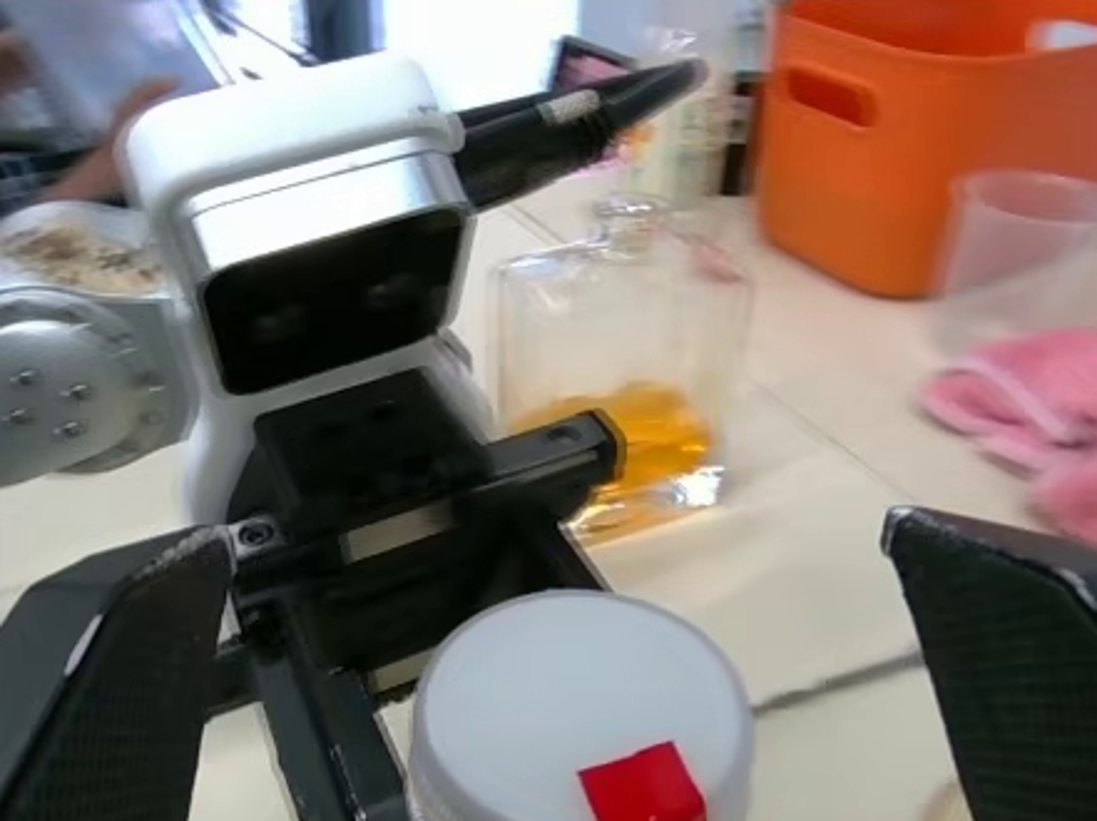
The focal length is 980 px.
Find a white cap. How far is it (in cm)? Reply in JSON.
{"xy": [553, 685], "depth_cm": 10.2}
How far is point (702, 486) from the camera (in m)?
0.43
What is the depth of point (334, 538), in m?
0.16
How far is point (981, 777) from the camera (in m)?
0.09
